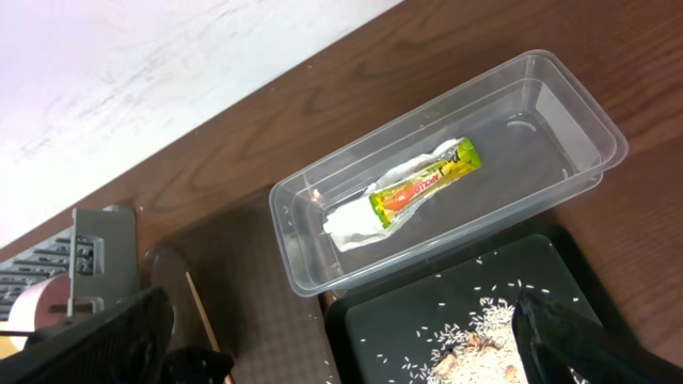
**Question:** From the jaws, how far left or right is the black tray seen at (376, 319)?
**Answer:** right by 0.043m

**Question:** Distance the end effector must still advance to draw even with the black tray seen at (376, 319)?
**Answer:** 0.238m

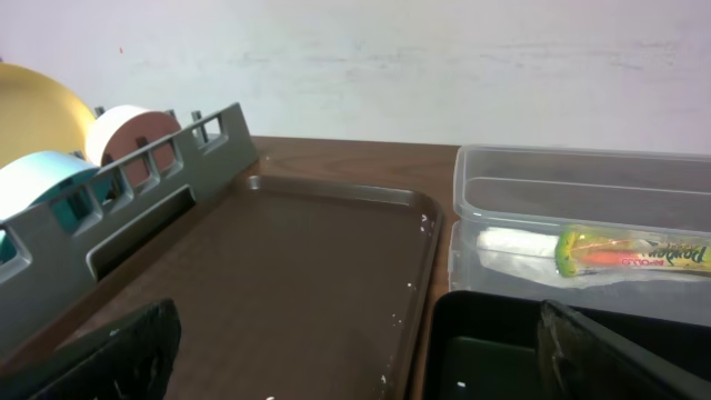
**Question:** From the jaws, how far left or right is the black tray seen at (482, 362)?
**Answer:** right by 0.096m

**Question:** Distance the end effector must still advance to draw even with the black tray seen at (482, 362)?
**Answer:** 0.119m

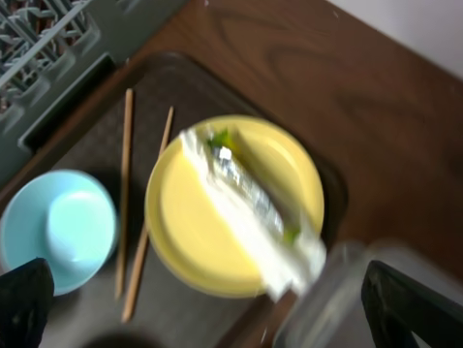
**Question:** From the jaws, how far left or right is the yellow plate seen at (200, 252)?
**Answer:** left by 0.004m

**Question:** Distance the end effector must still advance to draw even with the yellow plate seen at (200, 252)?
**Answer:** 0.203m

